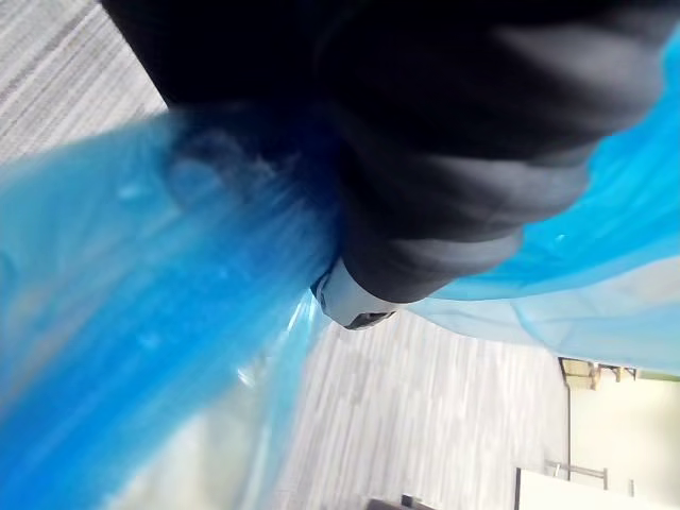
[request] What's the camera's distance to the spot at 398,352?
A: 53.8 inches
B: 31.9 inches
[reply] A
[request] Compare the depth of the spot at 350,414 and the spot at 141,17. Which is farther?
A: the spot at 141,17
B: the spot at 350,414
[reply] B
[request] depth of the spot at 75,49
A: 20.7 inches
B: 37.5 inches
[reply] A
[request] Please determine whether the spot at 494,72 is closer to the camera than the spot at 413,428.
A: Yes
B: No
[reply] A
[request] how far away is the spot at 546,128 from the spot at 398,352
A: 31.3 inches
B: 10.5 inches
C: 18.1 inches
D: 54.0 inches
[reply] D
